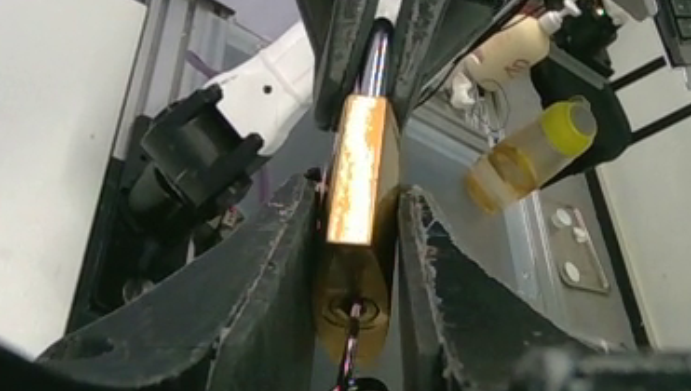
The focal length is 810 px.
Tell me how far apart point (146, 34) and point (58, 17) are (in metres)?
0.088

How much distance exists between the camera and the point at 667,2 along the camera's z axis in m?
0.682

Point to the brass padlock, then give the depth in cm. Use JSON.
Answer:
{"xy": [354, 188], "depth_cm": 12.7}

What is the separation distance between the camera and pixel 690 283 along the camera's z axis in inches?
102.43

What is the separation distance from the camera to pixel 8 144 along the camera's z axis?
65.4cm

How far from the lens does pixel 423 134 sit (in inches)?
40.75

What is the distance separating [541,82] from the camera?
1549mm

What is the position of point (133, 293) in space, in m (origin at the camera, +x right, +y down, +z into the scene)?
(-0.163, 0.074, 0.643)

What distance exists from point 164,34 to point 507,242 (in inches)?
19.13

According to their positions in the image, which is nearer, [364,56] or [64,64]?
[364,56]

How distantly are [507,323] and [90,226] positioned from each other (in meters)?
0.619

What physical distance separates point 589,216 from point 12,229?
2.611m

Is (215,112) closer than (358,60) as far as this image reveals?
No

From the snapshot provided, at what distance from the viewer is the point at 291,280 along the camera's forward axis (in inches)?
4.32

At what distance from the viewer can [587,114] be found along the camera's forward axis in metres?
0.929

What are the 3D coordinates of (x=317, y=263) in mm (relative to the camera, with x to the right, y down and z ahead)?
(-4, 10, 127)

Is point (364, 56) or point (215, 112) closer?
point (364, 56)

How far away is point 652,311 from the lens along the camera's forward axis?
2.686 m
